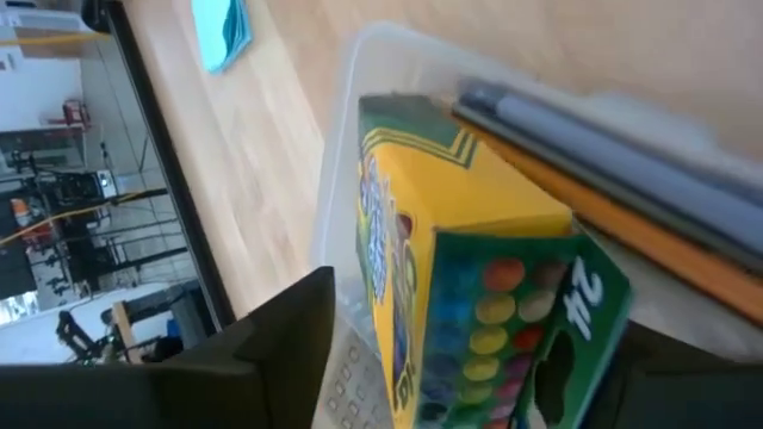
Relative to the notepad at 223,37, is the camera's pointing error a leftward one?
no
Tapping the notepad at 223,37 on its left edge sends it which way, away from the centre or toward the centre of the image?
toward the centre
